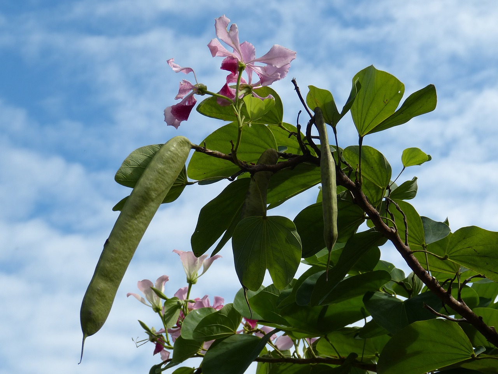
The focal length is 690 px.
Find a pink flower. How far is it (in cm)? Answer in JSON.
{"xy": [248, 55], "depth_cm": 61.6}
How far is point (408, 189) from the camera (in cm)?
75.7
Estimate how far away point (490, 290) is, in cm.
79.6
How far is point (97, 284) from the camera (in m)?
0.509
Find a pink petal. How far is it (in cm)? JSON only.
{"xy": [277, 56], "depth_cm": 61.4}
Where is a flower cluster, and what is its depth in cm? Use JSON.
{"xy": [235, 67], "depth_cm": 62.2}
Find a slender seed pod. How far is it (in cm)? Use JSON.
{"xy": [129, 231], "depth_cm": 52.7}
